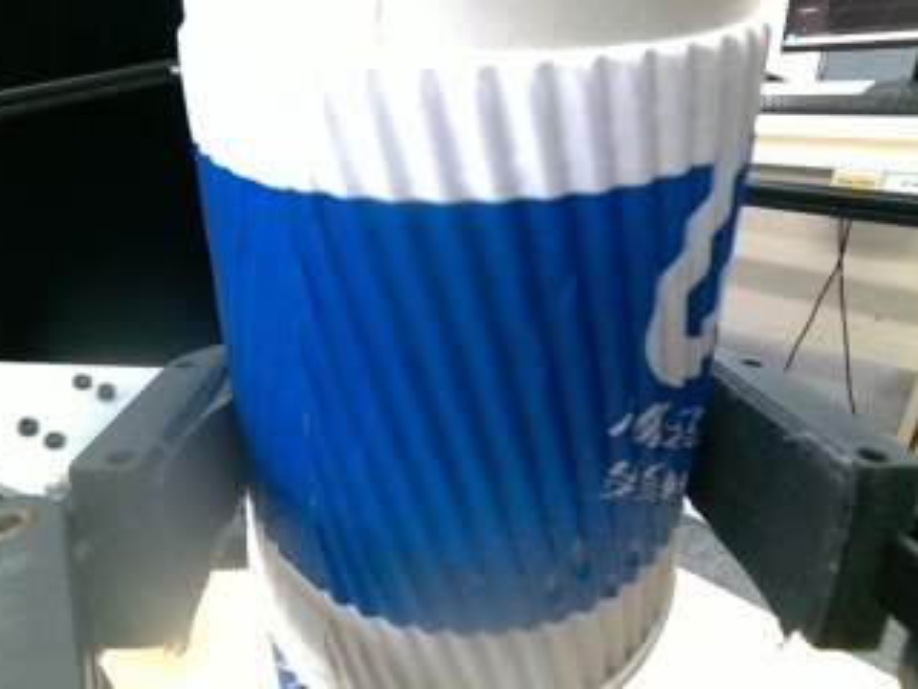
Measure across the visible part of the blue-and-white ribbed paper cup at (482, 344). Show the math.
Real size ≈ 5.3 cm
Edge pixels: (228, 344), (712, 344)
Apparent size = 712 - 228 = 484 px
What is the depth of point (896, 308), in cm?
132.9
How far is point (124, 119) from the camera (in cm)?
71.2
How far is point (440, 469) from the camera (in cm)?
6.2
